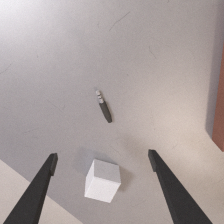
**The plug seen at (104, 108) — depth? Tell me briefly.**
Roughly 20.8 centimetres.

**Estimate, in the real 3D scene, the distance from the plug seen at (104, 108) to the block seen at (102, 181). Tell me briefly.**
Approximately 7.9 centimetres.

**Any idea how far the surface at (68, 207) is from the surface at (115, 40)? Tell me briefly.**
About 22.8 centimetres.

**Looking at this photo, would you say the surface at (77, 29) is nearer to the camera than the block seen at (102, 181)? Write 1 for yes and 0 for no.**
1

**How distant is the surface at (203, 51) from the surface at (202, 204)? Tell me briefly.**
21.3 centimetres

